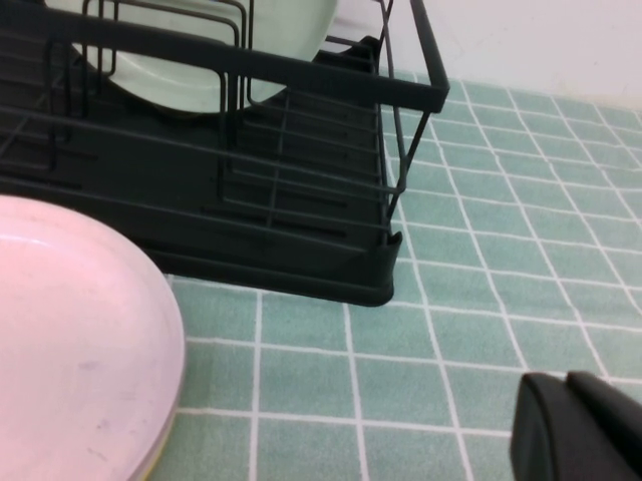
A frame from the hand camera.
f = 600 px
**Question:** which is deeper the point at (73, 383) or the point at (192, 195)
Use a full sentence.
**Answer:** From the camera's viewpoint, the farther of the point at (73, 383) and the point at (192, 195) is the point at (192, 195).

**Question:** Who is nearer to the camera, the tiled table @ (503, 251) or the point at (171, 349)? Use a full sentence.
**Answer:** Looking at the tiled table @ (503, 251) and the point at (171, 349), the camera sits closer to the point at (171, 349).

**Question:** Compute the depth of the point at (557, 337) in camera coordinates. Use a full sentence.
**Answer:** The camera sees the point at (557, 337) at a depth of 38.9 cm.

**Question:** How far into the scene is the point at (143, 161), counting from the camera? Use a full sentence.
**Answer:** The point at (143, 161) has a depth from the camera of 40.3 cm.

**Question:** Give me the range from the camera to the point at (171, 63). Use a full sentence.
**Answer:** The distance from the camera to the point at (171, 63) is 44.0 cm.

